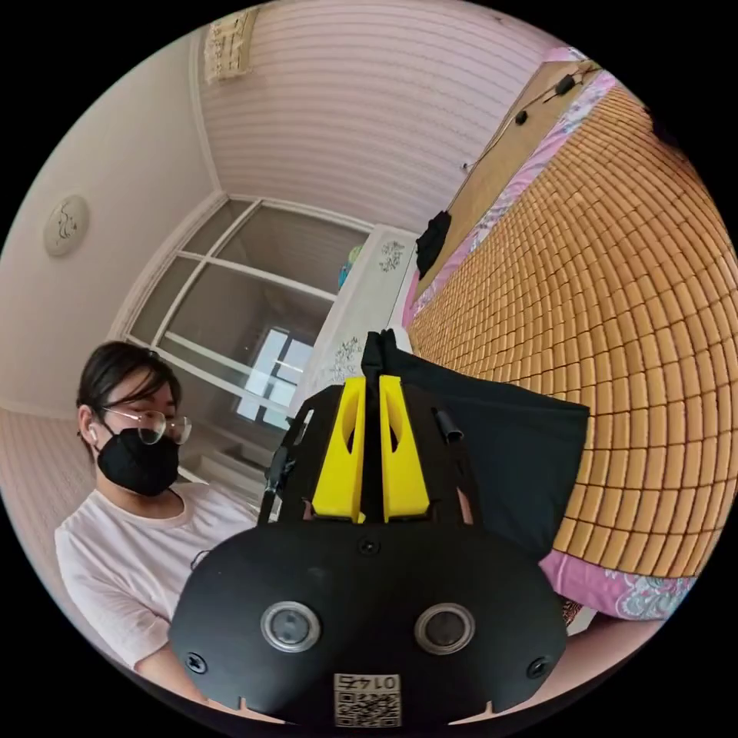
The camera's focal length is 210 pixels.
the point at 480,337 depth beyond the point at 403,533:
0.48 m
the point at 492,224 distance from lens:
0.55 m
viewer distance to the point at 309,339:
1.60 m
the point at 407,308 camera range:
1.51 m
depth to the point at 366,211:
1.64 m
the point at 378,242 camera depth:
1.66 m
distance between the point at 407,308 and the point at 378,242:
0.71 m
